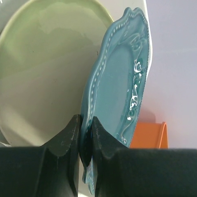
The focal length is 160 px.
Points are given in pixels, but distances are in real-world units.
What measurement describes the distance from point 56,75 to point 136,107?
0.427 feet

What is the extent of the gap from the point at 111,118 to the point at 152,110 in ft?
1.773

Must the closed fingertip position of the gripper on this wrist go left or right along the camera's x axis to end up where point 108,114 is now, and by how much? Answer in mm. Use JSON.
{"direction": "right", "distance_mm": 24}

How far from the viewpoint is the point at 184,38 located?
0.427 metres

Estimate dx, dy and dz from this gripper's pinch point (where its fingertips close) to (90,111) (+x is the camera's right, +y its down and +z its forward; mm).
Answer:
(5, -10, -24)

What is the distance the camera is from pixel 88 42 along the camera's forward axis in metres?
0.198

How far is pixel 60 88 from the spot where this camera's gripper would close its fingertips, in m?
0.054

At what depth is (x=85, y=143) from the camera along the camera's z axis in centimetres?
12.4

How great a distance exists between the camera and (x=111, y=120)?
0.205 metres

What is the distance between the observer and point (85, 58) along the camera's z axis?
0.201 metres

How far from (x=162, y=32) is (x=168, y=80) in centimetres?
17.2

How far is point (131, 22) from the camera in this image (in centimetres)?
15.9

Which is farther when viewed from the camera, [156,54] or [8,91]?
[156,54]

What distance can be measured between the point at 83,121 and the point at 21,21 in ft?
0.329

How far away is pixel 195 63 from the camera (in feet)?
1.535

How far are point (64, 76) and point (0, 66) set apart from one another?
0.068m

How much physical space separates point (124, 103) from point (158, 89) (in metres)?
0.415

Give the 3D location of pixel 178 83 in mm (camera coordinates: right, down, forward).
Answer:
(261, -50, 541)

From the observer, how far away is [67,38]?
0.561 ft

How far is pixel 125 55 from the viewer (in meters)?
0.191

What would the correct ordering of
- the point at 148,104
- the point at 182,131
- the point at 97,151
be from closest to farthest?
the point at 97,151 < the point at 148,104 < the point at 182,131

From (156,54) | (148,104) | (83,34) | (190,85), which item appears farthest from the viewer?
(148,104)

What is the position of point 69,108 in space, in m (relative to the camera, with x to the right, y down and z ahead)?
(-0.036, 0.012, 0.195)

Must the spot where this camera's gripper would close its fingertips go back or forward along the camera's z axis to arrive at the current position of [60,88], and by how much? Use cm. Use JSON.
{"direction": "forward", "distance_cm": 3.1}

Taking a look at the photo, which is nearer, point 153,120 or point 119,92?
point 119,92

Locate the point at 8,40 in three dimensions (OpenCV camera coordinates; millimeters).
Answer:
(-74, -48, 128)

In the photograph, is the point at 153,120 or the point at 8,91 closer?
the point at 8,91
